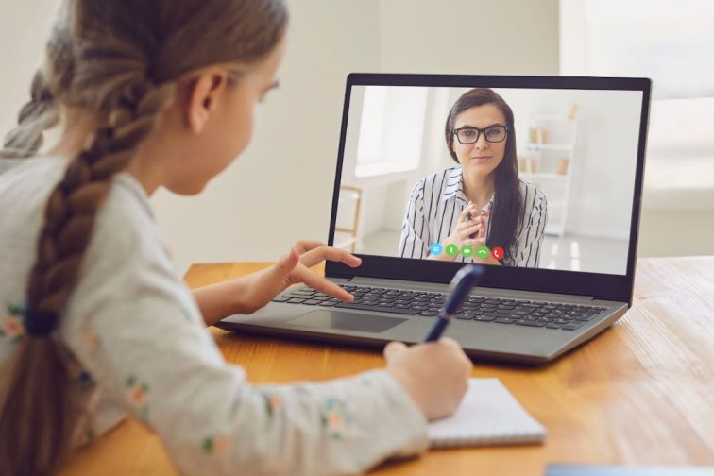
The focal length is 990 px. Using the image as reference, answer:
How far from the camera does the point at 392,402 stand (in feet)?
2.31

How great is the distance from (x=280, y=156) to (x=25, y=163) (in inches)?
66.4

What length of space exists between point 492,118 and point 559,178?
0.36 feet

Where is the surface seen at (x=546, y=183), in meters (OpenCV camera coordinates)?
(0.22, -0.06, 1.16)

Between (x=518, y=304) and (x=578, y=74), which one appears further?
(x=578, y=74)

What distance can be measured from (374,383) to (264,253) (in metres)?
1.76

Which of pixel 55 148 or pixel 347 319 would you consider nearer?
pixel 55 148

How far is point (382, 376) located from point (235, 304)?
1.29ft

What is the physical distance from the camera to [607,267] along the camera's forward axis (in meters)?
1.14

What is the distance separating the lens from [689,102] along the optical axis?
2.59 metres

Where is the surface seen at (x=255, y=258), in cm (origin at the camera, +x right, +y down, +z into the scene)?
(-25, 5, 244)

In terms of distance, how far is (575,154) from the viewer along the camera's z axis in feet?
3.55

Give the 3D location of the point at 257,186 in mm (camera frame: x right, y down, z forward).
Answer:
(-246, -127, 2440)

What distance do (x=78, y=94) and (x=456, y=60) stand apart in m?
1.84

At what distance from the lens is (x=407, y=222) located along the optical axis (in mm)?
1241

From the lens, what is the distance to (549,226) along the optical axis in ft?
3.78

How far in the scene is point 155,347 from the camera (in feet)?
2.05

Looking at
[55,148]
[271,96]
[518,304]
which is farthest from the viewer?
[271,96]

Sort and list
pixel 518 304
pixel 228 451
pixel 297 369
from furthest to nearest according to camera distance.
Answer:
1. pixel 518 304
2. pixel 297 369
3. pixel 228 451

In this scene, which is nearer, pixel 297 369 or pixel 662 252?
pixel 297 369

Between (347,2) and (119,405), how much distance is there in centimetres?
188

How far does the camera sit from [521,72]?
2.46 meters

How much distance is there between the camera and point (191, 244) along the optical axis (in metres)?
2.41
